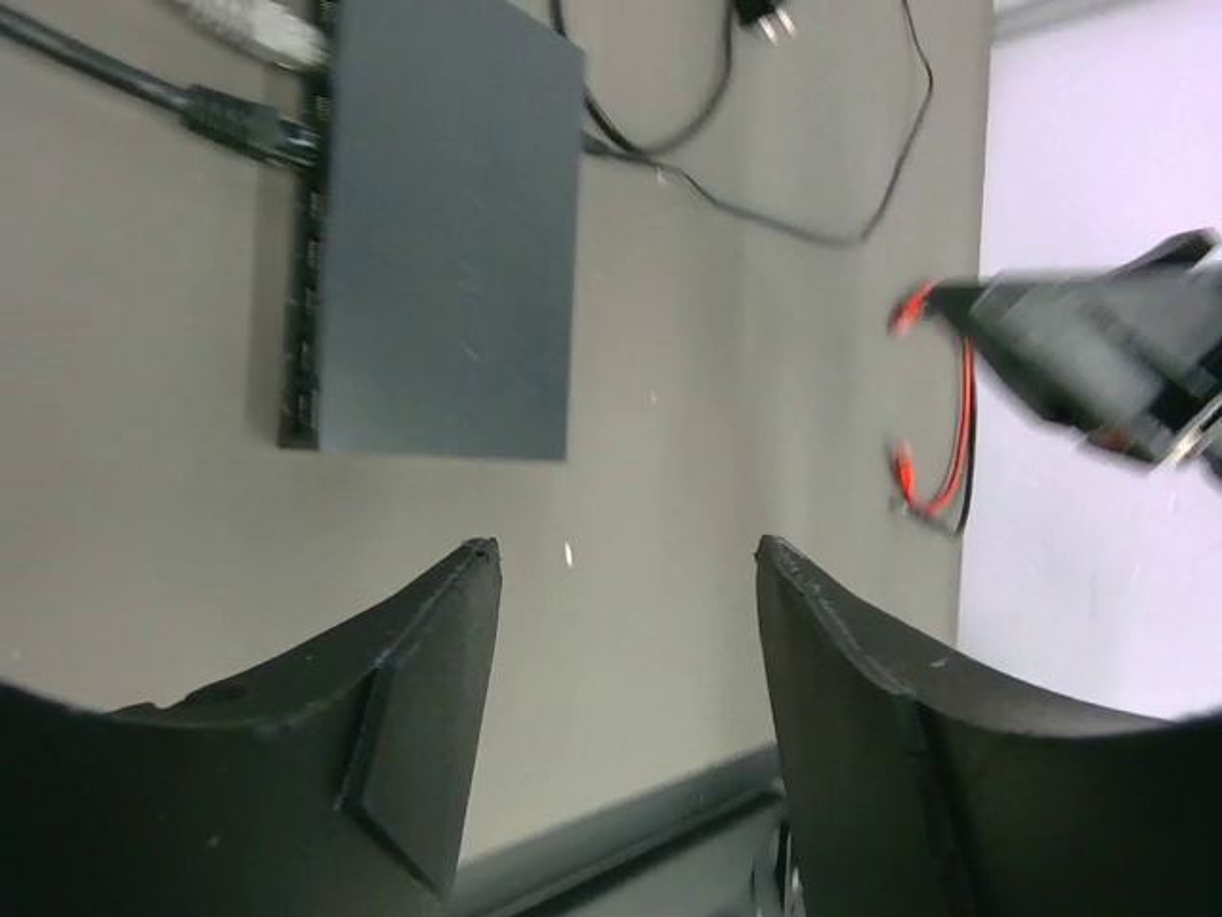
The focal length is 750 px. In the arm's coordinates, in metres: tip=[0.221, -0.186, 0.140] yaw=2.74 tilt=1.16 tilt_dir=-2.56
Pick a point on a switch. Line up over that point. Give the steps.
Switch: at (443, 220)
Spot straight below the gripper: (306, 522)
Gap right in the image ≈ 0.031 m
Gap up in the image ≈ 0.096 m
Image right, in the arm's axes = (cos(yaw), sin(yaw)) = (cos(2.74), sin(2.74)) = (-0.920, 0.391)
Image up, in the arm's axes = (-sin(yaw), cos(yaw)) = (-0.391, -0.920)
Move = gap right × image right + gap up × image up = 0.031 × (-0.920, 0.391) + 0.096 × (-0.391, -0.920) = (-0.066, -0.076) m
New position = tip + move = (0.221, -0.186) + (-0.066, -0.076) = (0.155, -0.262) m
Length of the move = √((-0.066)² + (-0.076)²) = 0.101 m
Already lined up (within 0.02 m)? 0.101 ≥ 0.02, so no
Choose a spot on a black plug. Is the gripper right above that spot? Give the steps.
Black plug: at (233, 119)
Spot straight below the gripper: (306, 522)
Gap right in the image ≈ -0.028 m
Gap up in the image ≈ 0.113 m
Image right, in the arm's axes = (cos(yaw), sin(yaw)) = (cos(2.74), sin(2.74)) = (-0.920, 0.391)
Image up, in the arm's axes = (-sin(yaw), cos(yaw)) = (-0.391, -0.920)
Move = gap right × image right + gap up × image up = -0.028 × (-0.920, 0.391) + 0.113 × (-0.391, -0.920) = (-0.018, -0.115) m
New position = tip + move = (0.221, -0.186) + (-0.018, -0.115) = (0.203, -0.301) m
Length of the move = √((-0.018)² + (-0.115)²) = 0.116 m
Lined up (within 0.02 m)? 0.116 ≥ 0.02, so no
